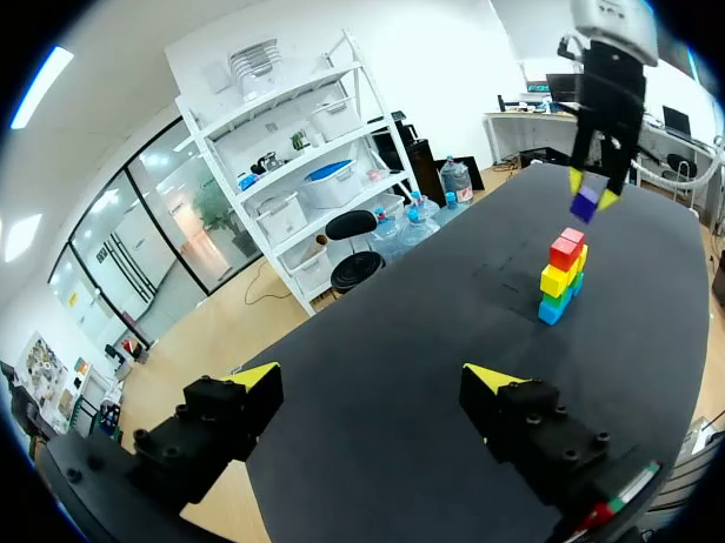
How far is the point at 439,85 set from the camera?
196.1cm

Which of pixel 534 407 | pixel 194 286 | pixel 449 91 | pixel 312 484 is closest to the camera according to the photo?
pixel 534 407

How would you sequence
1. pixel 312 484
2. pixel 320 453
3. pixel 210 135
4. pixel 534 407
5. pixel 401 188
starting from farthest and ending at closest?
pixel 401 188, pixel 210 135, pixel 320 453, pixel 312 484, pixel 534 407

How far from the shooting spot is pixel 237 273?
3.055m

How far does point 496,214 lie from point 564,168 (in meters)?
0.453

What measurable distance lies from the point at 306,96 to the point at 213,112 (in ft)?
2.344

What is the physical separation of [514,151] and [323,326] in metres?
3.265

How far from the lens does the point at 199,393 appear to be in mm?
59

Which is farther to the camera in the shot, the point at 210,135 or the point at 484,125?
the point at 484,125

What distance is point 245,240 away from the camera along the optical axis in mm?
2952

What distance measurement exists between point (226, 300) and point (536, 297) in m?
2.923

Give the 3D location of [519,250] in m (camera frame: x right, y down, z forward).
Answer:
(0.312, -0.043, 0.422)

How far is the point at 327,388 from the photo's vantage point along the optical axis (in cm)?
35.9

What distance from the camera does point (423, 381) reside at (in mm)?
311

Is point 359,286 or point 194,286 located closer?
point 359,286

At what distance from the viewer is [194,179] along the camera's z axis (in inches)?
91.05

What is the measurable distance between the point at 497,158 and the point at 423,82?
1.275 metres

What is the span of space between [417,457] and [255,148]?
6.257 ft

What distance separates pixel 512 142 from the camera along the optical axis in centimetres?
238.7

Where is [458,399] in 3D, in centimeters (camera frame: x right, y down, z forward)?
(12.2, 16.3, 27.0)

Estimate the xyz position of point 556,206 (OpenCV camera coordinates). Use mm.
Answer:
(495, -172, 478)

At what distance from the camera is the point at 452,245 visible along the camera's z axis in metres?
0.522

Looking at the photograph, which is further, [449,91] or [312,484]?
[449,91]
